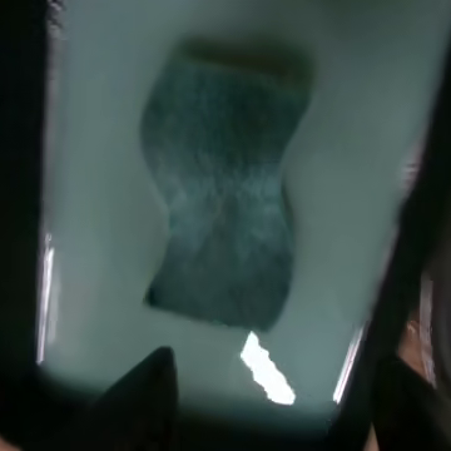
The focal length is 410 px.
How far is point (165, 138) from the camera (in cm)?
18.4
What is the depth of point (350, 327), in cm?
22.5
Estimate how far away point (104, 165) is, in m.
0.197
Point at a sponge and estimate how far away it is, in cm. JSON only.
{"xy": [227, 188], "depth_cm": 18.3}
